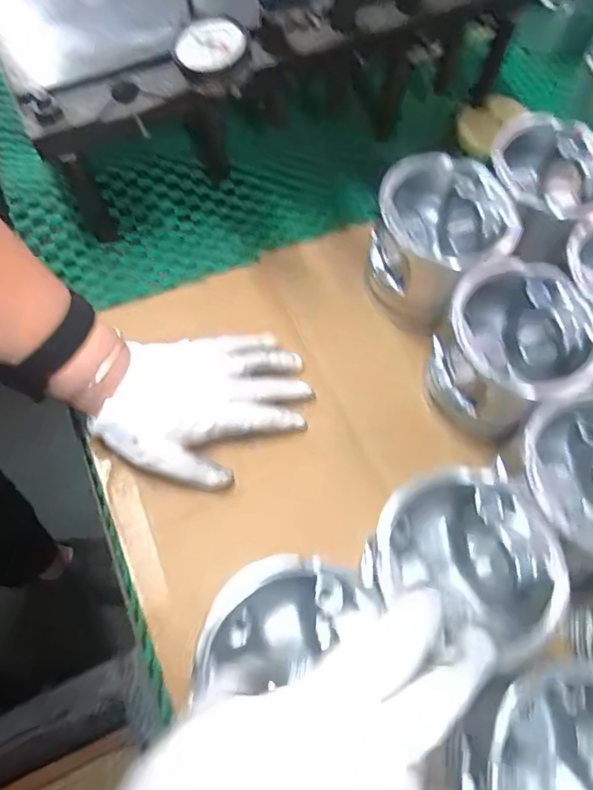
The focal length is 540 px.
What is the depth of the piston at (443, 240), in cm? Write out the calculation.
Edges: (370, 288), (492, 173)
Real size: about 14.8 cm
Size in pixels = sqrt((492 - 370)^2 + (288 - 173)^2) = 168 px
Depth = focal length * real size / size in pixels = 540 * 14.8 / 168 = 47.6 cm
